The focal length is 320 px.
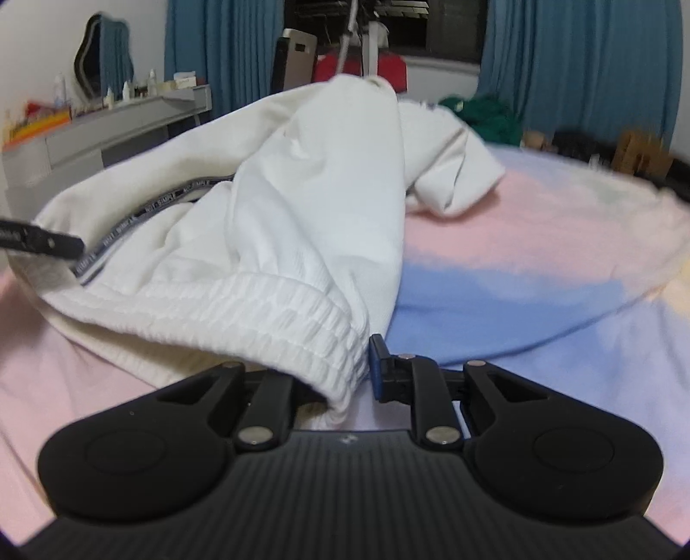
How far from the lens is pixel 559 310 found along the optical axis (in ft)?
0.766

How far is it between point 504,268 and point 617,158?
1.739 metres

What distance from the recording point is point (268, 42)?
1.433m

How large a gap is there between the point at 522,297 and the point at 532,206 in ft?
0.723

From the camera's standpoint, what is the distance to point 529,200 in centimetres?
41.9

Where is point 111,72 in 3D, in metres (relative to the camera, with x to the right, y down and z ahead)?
(-1.333, -1.097, 1.127)

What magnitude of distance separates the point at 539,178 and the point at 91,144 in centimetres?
149.6

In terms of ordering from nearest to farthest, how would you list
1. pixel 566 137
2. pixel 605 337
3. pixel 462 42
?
pixel 605 337
pixel 566 137
pixel 462 42

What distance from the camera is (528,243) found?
0.330m

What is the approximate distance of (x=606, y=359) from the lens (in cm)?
18.5

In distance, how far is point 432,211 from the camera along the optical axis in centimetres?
36.3

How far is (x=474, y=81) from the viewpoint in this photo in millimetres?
1443

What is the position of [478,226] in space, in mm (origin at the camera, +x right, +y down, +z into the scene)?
(146, -51, 351)

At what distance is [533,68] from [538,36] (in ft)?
0.662

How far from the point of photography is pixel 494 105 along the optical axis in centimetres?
126.4

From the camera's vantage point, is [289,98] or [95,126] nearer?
[289,98]

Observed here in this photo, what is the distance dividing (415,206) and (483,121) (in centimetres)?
114.3

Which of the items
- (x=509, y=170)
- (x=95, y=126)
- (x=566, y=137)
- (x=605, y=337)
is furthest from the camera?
(x=566, y=137)

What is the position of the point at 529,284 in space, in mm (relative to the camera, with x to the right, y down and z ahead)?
(165, 13, 269)

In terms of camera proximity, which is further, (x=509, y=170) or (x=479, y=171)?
(x=509, y=170)

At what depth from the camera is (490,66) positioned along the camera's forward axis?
4.284 feet

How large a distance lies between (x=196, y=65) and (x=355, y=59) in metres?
1.185

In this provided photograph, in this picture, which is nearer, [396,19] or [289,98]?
[289,98]
